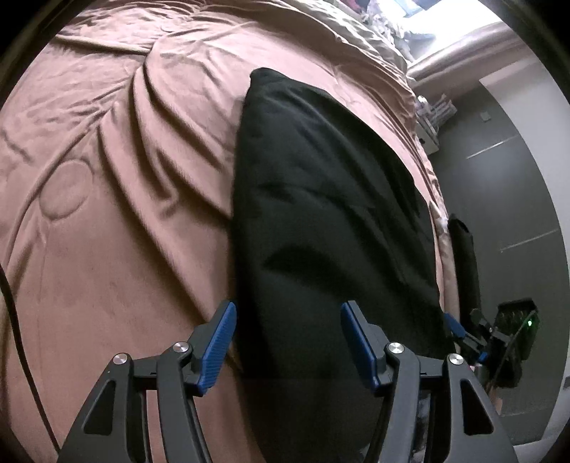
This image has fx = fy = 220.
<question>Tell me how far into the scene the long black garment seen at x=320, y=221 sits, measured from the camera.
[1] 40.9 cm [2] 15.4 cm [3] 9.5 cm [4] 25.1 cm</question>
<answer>[2] 15.4 cm</answer>
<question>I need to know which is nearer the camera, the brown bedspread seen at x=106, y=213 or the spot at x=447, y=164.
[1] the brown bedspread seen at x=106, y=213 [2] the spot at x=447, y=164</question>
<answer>[1] the brown bedspread seen at x=106, y=213</answer>
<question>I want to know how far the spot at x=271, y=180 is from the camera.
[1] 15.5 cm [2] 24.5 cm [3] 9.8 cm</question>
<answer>[1] 15.5 cm</answer>
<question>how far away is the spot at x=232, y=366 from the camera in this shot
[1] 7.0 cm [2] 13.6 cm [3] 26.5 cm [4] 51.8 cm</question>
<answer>[2] 13.6 cm</answer>
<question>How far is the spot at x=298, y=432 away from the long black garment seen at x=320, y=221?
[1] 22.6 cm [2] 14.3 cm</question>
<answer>[2] 14.3 cm</answer>
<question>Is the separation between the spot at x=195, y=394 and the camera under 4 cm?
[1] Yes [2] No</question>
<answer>[2] No</answer>
